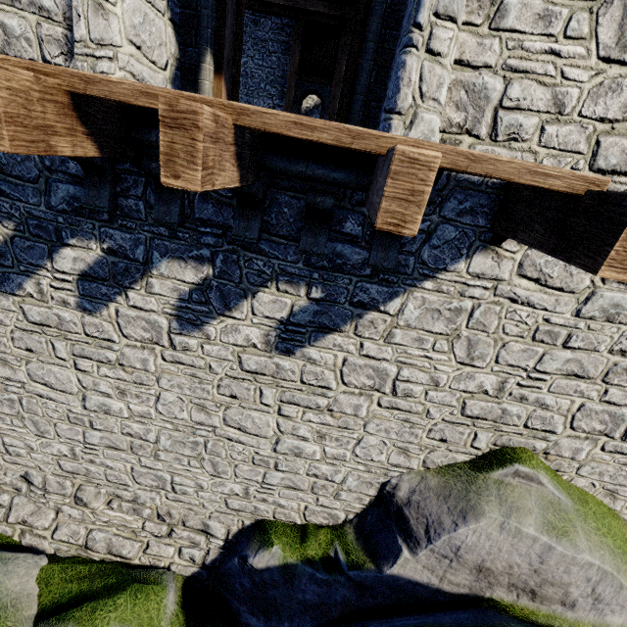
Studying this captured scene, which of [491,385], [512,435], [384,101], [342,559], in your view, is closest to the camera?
[384,101]

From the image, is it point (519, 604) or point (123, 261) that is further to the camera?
point (519, 604)

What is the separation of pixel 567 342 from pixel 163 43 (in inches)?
253

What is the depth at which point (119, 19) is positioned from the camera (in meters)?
3.14

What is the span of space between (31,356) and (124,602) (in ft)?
16.3

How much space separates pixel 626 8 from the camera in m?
2.84

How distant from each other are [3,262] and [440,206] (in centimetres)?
613

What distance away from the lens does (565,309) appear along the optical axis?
4.04m

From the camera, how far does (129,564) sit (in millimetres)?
6891

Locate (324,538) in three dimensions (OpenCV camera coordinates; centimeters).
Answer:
(22, 442, 616)

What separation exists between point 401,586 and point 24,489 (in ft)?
26.1

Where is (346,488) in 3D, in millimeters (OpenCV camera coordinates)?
(613, 3268, 5859)

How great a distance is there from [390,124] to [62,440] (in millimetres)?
7776

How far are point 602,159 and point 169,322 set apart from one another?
571 cm

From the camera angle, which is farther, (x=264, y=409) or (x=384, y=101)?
(x=264, y=409)

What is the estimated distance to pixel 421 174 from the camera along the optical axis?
197cm

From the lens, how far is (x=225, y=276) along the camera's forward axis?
434 centimetres

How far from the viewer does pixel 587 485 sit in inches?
206

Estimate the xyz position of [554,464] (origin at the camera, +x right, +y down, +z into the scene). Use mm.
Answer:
(3929, 2473, 5121)

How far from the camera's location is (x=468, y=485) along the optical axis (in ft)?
16.5

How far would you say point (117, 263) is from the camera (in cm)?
442

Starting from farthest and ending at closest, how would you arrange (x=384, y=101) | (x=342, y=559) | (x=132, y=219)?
(x=342, y=559) → (x=132, y=219) → (x=384, y=101)

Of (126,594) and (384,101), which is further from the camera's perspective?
(126,594)
